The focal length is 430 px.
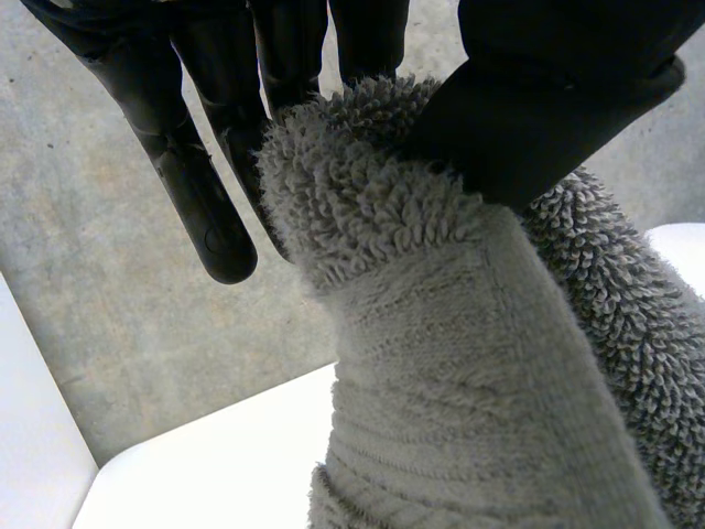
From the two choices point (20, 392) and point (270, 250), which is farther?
point (270, 250)

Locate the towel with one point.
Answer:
(463, 364)

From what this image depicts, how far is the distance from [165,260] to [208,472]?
31.9cm

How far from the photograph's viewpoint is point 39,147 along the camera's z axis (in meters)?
0.606

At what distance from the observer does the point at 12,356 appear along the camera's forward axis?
55.7 centimetres

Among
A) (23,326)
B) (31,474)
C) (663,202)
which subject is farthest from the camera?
(663,202)

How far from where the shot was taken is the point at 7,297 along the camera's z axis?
23.52 inches

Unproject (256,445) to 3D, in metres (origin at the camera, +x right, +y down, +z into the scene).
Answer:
(-0.130, 0.237, 0.574)

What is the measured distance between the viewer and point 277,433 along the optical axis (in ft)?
1.935

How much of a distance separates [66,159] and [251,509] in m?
0.539

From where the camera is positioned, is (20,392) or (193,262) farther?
(193,262)

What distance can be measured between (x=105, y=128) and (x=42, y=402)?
396 millimetres

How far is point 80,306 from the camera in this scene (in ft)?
2.121

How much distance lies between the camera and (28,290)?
62.3cm

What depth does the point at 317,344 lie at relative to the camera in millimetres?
761

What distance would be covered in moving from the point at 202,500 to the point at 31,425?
9.72 inches

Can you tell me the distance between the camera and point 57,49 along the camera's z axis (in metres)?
0.599

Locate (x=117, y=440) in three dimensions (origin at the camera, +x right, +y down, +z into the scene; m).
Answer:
(-0.376, 0.274, 0.683)
